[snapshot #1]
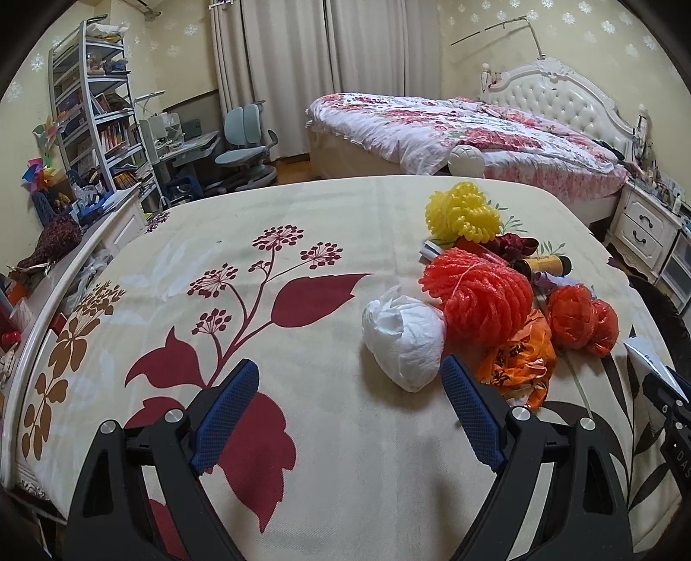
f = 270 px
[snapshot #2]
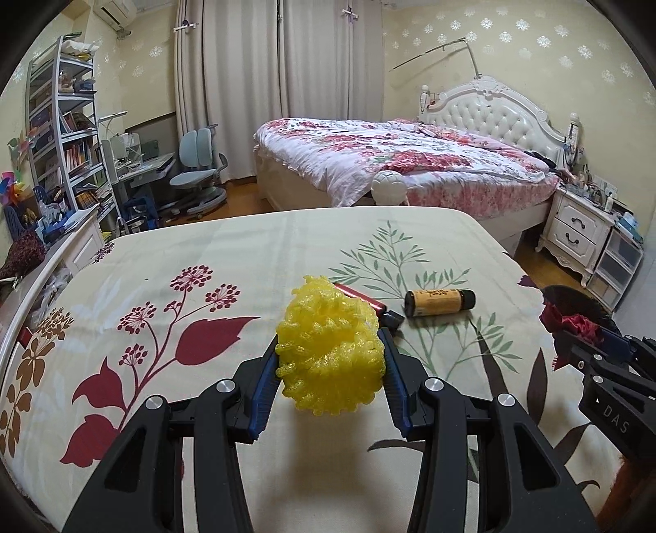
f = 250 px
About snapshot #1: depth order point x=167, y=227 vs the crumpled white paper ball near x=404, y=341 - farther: Point x=167, y=227.
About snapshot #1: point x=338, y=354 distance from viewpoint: 17.0 cm.
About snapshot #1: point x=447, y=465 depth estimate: 11.1 cm.
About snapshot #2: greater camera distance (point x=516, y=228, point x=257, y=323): Point x=516, y=228.
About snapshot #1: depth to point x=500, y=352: 12.2 cm.
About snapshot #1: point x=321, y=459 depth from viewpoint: 12.1 cm.
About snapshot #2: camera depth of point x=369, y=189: 65.6 cm.
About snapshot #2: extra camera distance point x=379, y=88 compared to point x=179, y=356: 242.0 cm.
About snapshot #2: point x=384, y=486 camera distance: 11.1 cm.
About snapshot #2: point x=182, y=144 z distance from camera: 190.1 cm.
